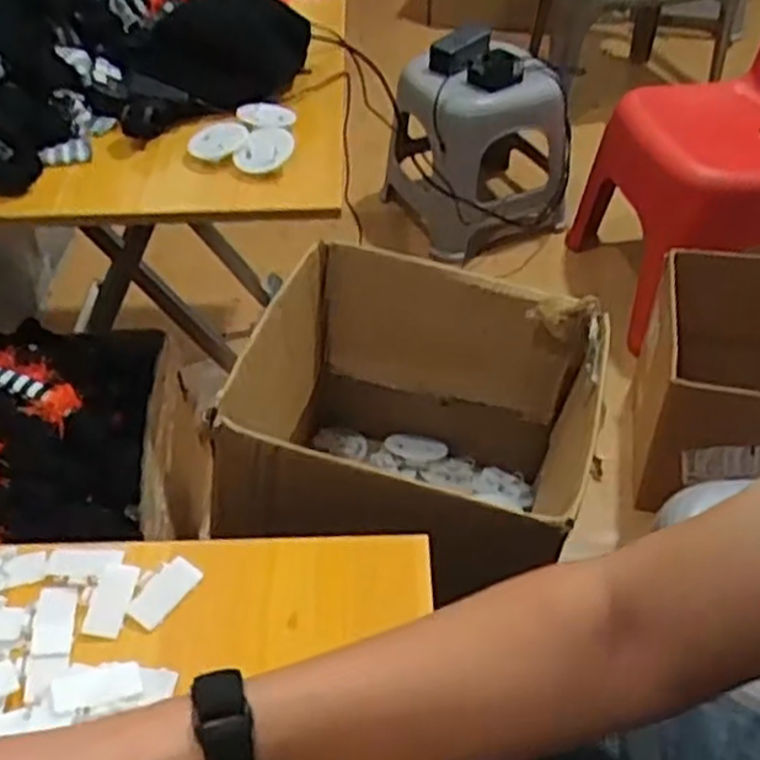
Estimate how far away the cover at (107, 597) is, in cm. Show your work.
Opposite edges: (123, 563), (96, 637)
Actual size ~ 4.9 cm
Size in pixels = sqrt((123 - 96)**2 + (637 - 563)**2) = 79 px
Focal length ~ 840 px
Distance from the camera = focal length * actual size / size in pixels = 840 * 4.9 / 79 = 52.1 cm
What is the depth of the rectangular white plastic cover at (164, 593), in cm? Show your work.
Opposite edges: (191, 562), (134, 622)
Actual size ~ 5.2 cm
Size in pixels = sqrt((191 - 134)**2 + (622 - 562)**2) = 83 px
Distance from the camera = focal length * actual size / size in pixels = 840 * 5.2 / 83 = 52.6 cm
